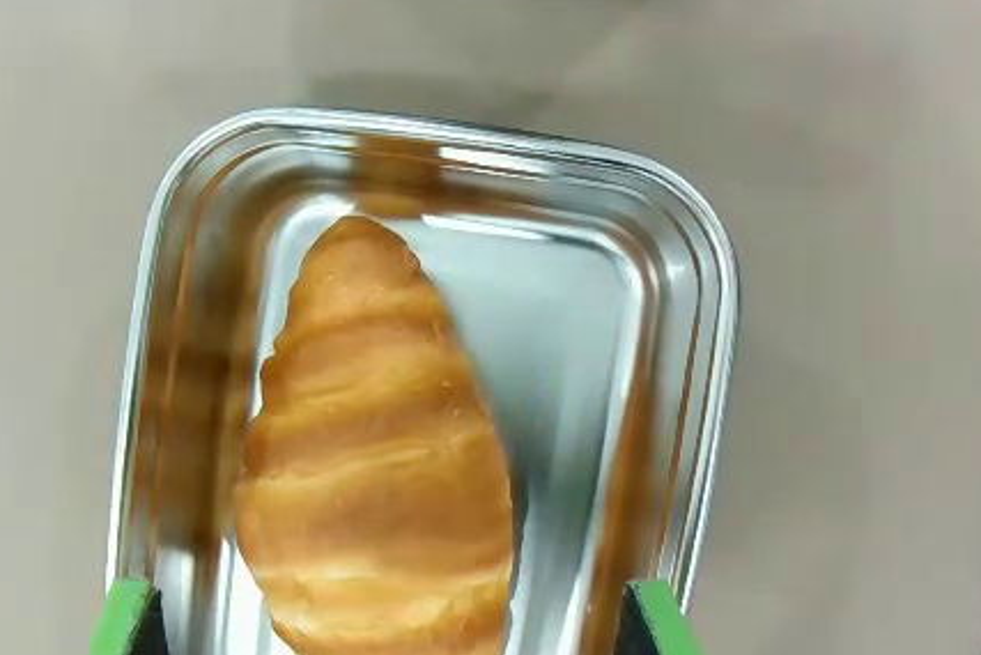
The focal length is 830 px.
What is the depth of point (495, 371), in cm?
21.3
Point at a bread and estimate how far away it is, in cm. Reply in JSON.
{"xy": [371, 488], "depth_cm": 17.5}
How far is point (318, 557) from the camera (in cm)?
17.5
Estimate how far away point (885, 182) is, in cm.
20.4
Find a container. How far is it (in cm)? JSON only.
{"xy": [582, 265], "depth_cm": 21.0}
